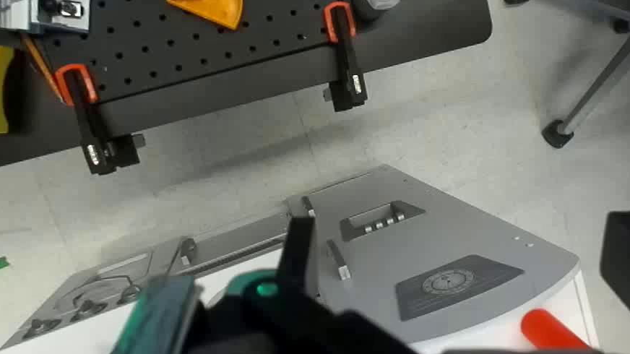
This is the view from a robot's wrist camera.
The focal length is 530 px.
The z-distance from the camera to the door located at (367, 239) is 771 millimeters.
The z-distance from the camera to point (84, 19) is 521 millimeters.
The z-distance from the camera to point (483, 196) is 1346 millimeters.
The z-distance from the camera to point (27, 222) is 1253 millimeters.
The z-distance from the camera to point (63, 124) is 550 millimeters.
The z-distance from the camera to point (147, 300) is 112 millimeters.
